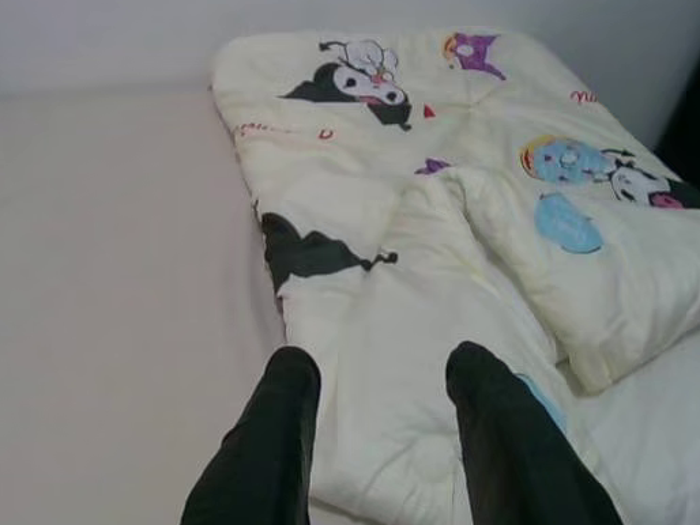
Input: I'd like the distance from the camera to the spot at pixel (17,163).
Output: That's 78.1 cm.
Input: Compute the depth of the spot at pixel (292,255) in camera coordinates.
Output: It's about 60.2 cm away.
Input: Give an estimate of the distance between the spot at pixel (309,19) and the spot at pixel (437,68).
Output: 23.2 cm
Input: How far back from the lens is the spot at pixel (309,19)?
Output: 95.3 cm, roughly.
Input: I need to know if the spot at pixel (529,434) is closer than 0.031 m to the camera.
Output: No
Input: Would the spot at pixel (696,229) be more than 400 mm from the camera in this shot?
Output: Yes
